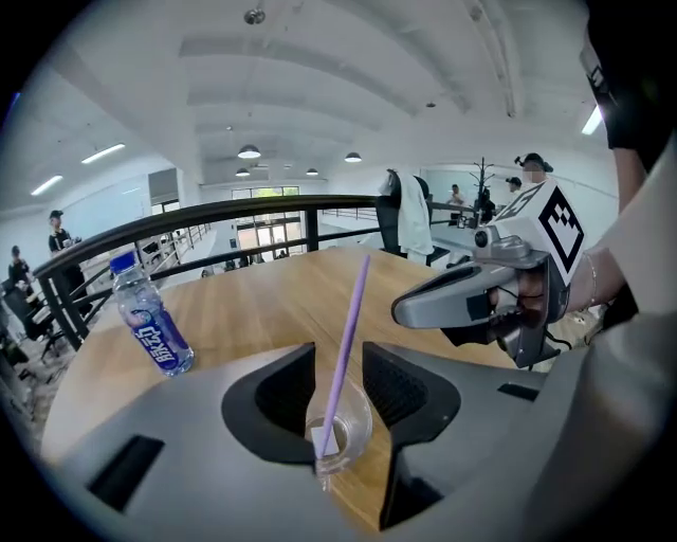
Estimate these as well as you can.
Q: Can you see whether the point at [328, 382] or the point at [391, 234] is farther from the camera?
A: The point at [391, 234] is the more distant one.
Q: Of the point at [373, 251] and the point at [408, 288], is the latter farther from the camera?
A: no
Q: What's the difference between how far the point at [423, 145] is and how far the point at [248, 146] is from the camera? Report lengths in m.
A: My estimate is 0.96m.
Q: Please determine how far apart the point at [248, 146] and the point at [408, 288] are. Report lengths in m.
A: ~4.41m
Q: depth from camera for the point at [310, 250]
Report lengths in m.
A: The camera is 0.89m from the point at [310, 250].
